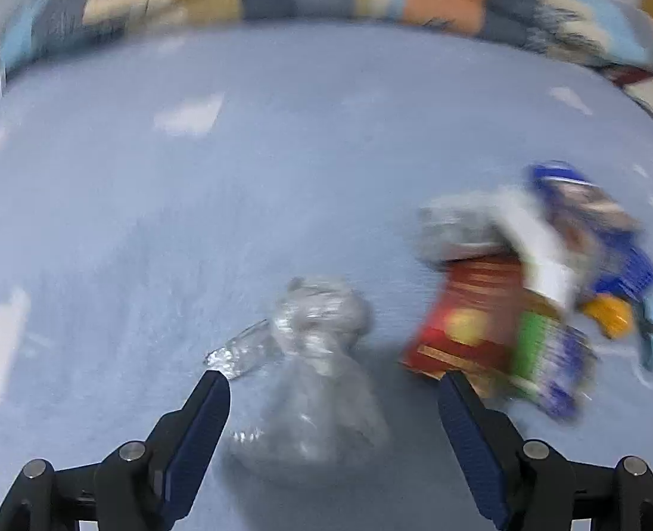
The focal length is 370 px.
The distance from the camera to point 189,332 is 196 mm.
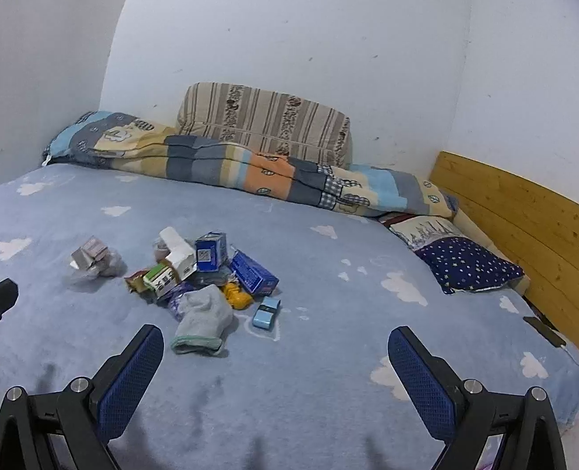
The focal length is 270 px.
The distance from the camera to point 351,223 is 955 mm.
